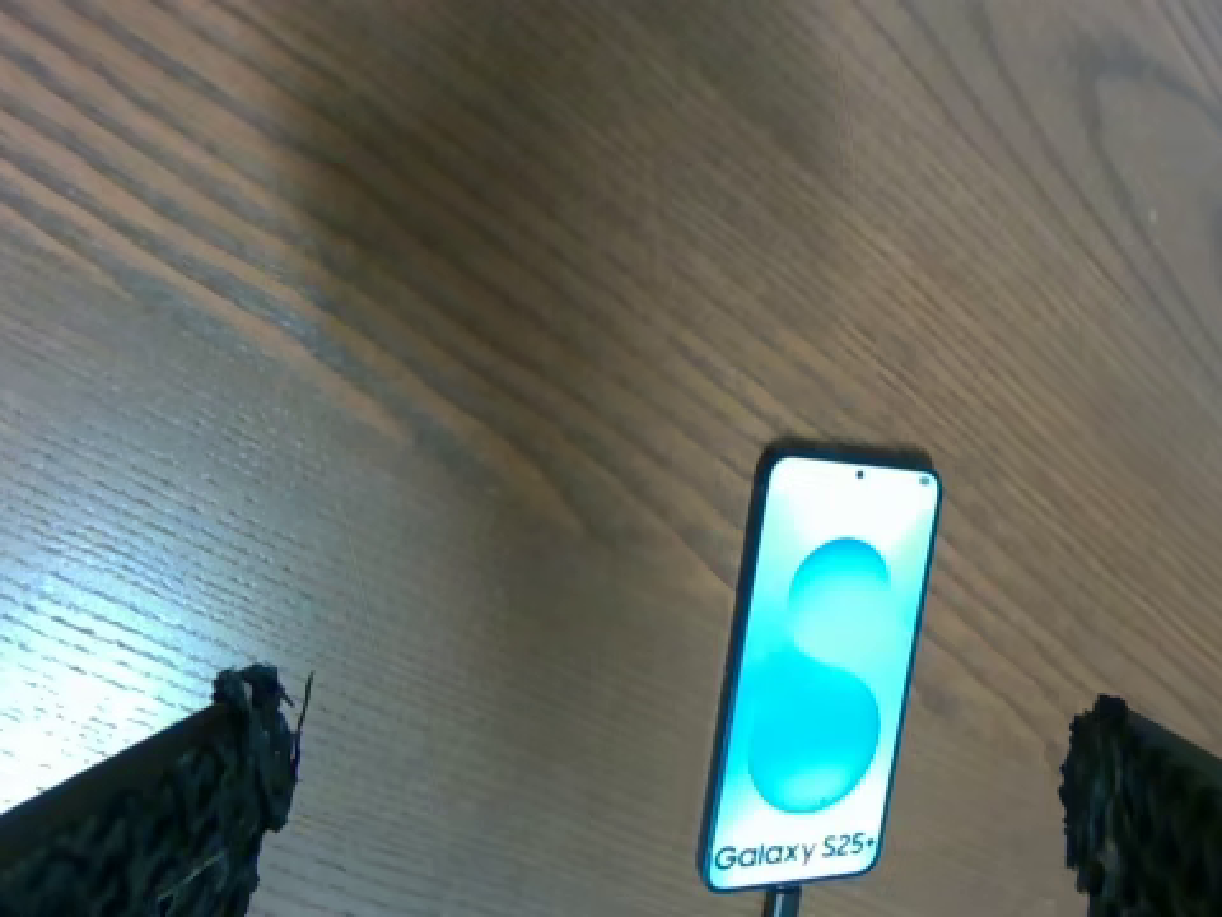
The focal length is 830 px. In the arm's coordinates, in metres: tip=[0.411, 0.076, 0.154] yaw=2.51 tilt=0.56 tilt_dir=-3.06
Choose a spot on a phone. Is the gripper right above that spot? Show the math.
Phone: pixel (843, 500)
Spot straight below the gripper: (433, 523)
Error right in the picture ≈ 0.137 m
Error up in the picture ≈ 0.001 m
Picture right, in the arm's axes = (cos(yaw), sin(yaw)) = (cos(2.51), sin(2.51)) = (-0.807, 0.590)
Picture up, in the arm's axes = (-sin(yaw), cos(yaw)) = (-0.590, -0.807)
Move = error right · picture right + error up · picture up = 0.137 · (-0.807, 0.590) + 0.001 · (-0.590, -0.807) = (-0.111, 0.080) m
Goal = tip + move = (0.411, 0.076) + (-0.111, 0.080) = (0.300, 0.156) m
Length of the move = √((-0.111)² + 0.080²) = 0.137 m
Lined up (within 0.02 m)? 0.137 ≥ 0.02, so no
